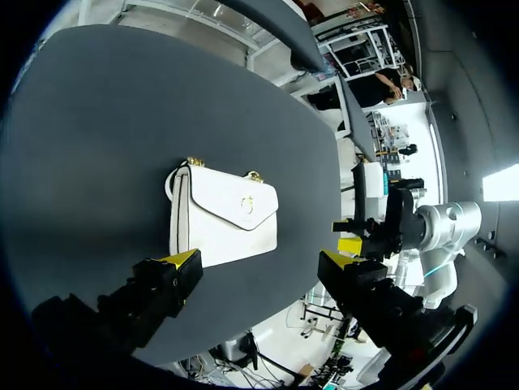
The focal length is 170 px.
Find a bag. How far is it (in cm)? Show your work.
Location: (220, 214)
Edges: (219, 264), (223, 172)
Size in pixels = sqrt((223 - 219)**2 + (264 - 172)**2) = 92 px
Physical size ~ 13.1 cm
Distance = focal length * physical size / size in pixels = 170 * 13.1 / 92 = 24.2 cm
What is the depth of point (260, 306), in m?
0.371
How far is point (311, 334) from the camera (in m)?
2.178
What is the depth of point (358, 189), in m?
1.361
